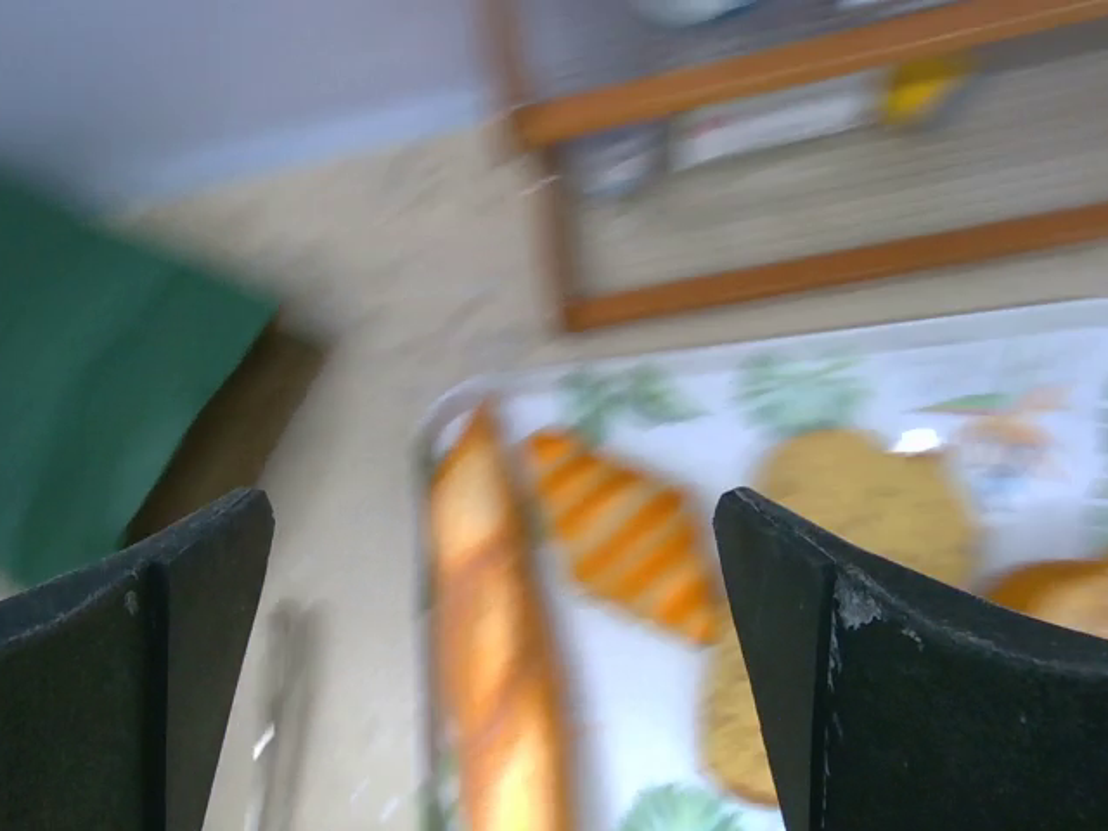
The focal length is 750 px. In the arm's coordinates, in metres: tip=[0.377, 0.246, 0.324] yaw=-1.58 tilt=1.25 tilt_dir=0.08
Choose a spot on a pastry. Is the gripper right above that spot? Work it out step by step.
Pastry: pixel (622, 518)
Where the gripper would land: (639, 628)
Error right in the image ≈ -0.002 m
Error up in the image ≈ 0.056 m
Image right, in the arm's axes = (cos(yaw), sin(yaw)) = (cos(-1.58), sin(-1.58)) = (-0.009, -1.000)
Image up, in the arm's axes = (-sin(yaw), cos(yaw)) = (1.000, -0.009)
Move = error right * image right + error up * image up = -0.002 * (-0.009, -1.000) + 0.056 * (1.000, -0.009) = (0.056, 0.001) m
Goal = tip + move = (0.377, 0.246) + (0.056, 0.001) = (0.433, 0.247) m
Distance to move = sqrt(0.056^2 + 0.001^2) = 0.056 m
Lined up (within 0.02 m)? 0.056 >= 0.02, so no
